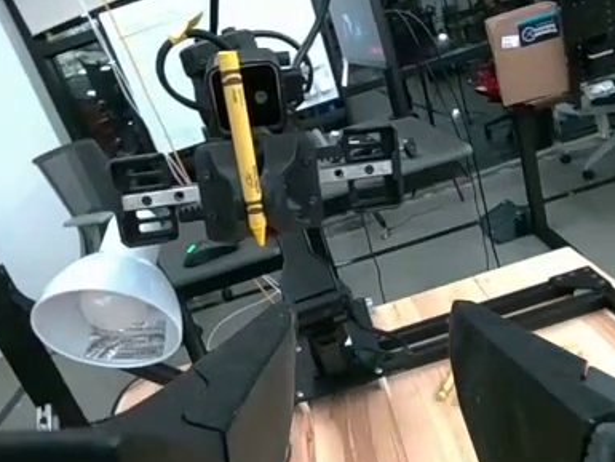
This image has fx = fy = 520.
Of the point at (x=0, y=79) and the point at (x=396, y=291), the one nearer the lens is the point at (x=396, y=291).
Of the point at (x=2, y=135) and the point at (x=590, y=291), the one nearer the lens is the point at (x=590, y=291).
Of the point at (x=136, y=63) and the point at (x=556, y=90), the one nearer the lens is the point at (x=556, y=90).
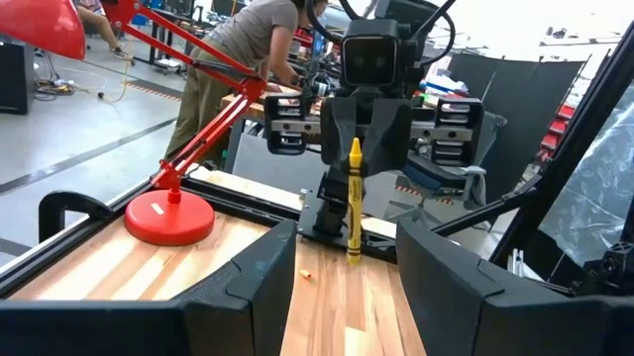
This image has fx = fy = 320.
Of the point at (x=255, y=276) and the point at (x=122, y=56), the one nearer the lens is the point at (x=255, y=276).
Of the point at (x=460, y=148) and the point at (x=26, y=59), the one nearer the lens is the point at (x=460, y=148).
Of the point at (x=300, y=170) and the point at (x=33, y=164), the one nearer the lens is the point at (x=300, y=170).
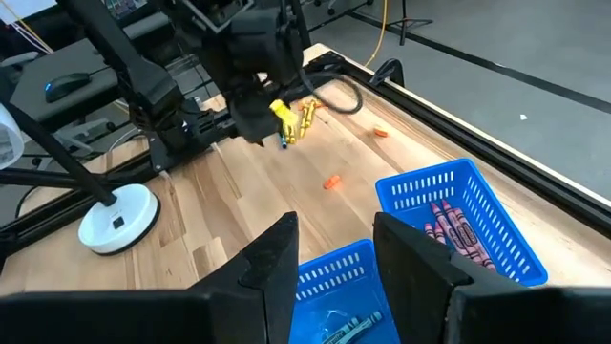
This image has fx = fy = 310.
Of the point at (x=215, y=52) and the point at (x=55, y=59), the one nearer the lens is the point at (x=215, y=52).
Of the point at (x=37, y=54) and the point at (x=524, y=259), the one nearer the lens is the point at (x=524, y=259).
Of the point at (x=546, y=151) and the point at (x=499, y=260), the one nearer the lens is the point at (x=499, y=260).
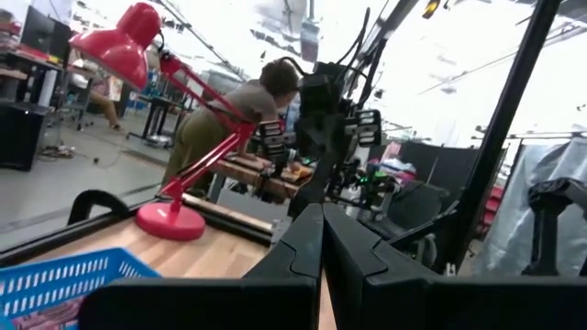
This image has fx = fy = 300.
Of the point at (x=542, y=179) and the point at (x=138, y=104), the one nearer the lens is the point at (x=542, y=179).
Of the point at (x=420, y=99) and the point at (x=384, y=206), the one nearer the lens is the point at (x=384, y=206).
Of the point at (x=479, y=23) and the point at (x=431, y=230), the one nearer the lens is the point at (x=431, y=230).
